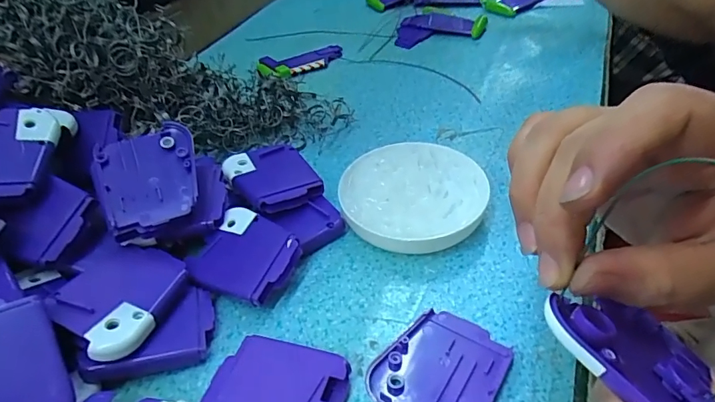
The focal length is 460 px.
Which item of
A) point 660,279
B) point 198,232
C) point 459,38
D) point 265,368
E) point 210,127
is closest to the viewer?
point 660,279

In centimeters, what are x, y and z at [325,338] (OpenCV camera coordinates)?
(-1.7, 7.0, 23.7)

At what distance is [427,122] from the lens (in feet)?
1.237

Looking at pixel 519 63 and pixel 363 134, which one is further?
pixel 519 63

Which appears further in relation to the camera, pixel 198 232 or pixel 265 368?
pixel 198 232

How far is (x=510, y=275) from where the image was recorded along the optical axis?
0.843 feet

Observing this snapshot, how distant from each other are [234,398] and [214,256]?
0.083 meters

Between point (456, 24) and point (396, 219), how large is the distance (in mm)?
328

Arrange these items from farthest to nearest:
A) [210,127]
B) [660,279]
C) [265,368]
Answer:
[210,127], [265,368], [660,279]

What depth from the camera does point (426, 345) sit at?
0.735 ft

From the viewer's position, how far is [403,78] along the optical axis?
0.439 meters

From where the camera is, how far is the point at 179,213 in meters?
0.255

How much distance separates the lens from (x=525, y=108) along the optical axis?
38.0cm

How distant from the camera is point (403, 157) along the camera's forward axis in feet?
1.029

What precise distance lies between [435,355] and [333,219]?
0.339 feet

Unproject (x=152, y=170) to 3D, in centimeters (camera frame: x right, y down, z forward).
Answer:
(-11.8, -1.8, 26.7)

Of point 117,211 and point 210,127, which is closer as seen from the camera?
point 117,211

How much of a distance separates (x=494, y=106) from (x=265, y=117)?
0.188 meters

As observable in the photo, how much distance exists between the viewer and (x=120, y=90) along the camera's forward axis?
1.042ft

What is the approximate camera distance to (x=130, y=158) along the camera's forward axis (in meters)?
0.268

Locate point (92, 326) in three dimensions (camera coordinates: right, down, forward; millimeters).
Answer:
(-123, 58, 214)

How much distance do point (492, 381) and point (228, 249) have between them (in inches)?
6.13

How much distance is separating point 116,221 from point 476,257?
0.201 meters
